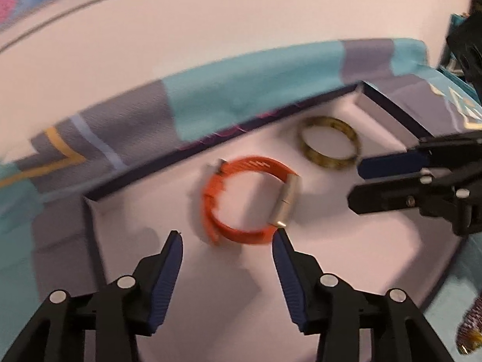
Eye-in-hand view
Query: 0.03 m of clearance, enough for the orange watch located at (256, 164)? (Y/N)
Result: N
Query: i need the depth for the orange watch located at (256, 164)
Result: It's about 0.182 m away.
